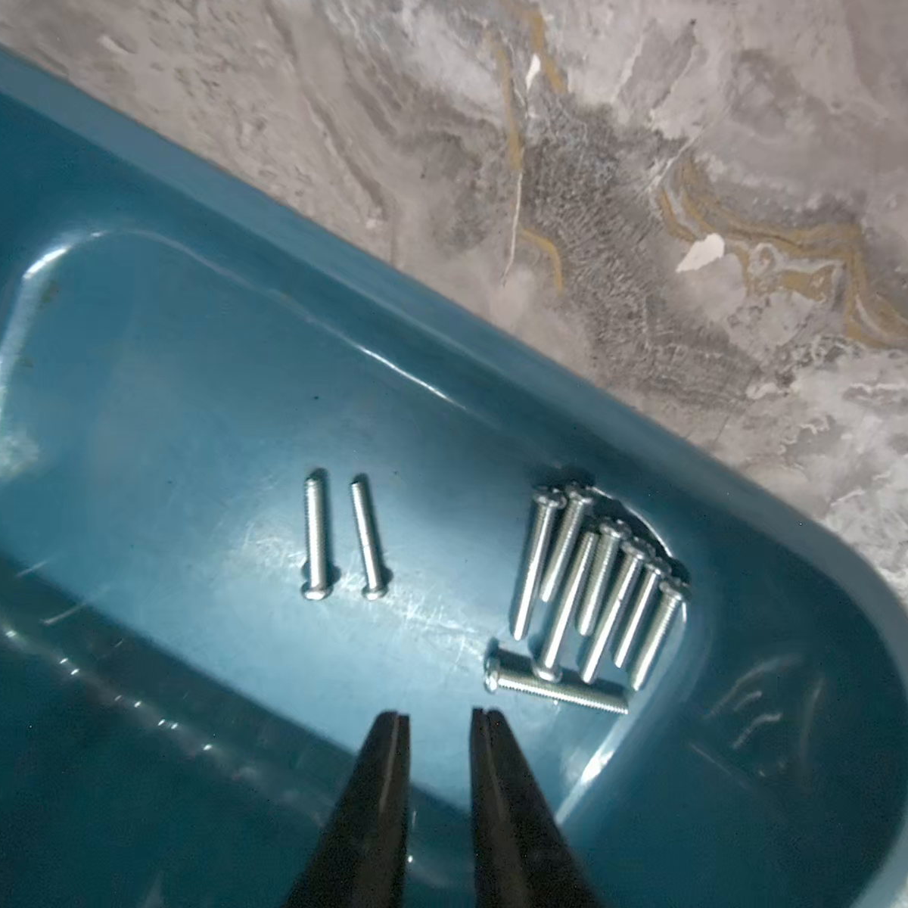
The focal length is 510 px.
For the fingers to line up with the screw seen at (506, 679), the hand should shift 0.017 metres right.
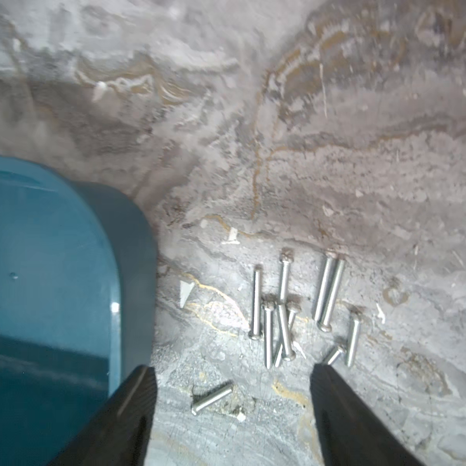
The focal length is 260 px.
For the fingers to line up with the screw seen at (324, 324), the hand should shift 0.052 metres right.
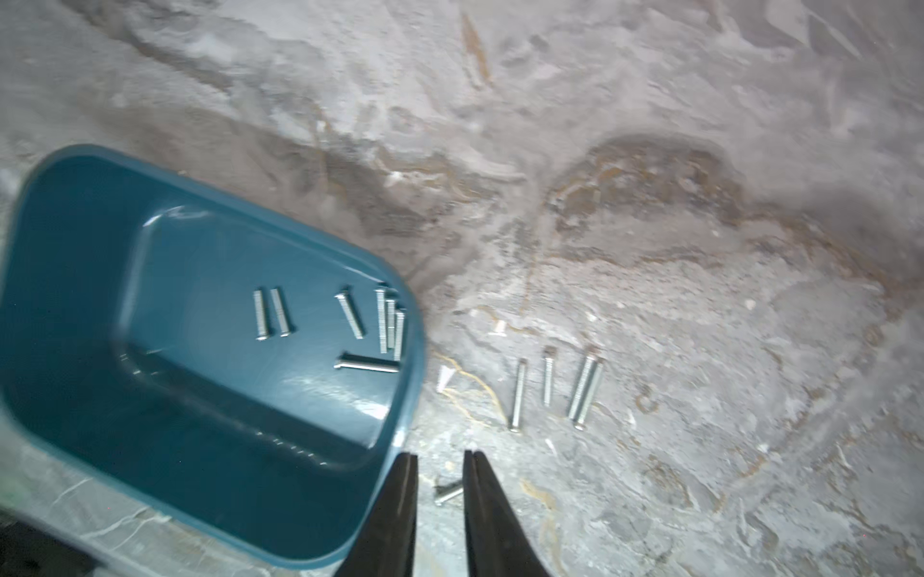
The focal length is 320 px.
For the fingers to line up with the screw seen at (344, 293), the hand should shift 0.072 metres left.
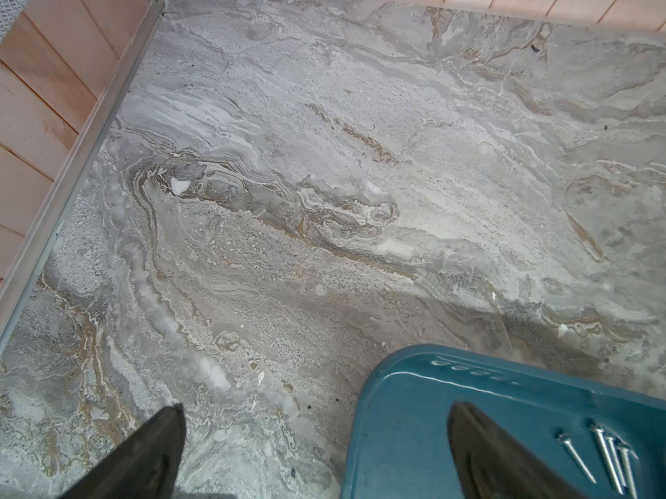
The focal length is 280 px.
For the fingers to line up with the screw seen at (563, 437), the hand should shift 0.194 metres right.
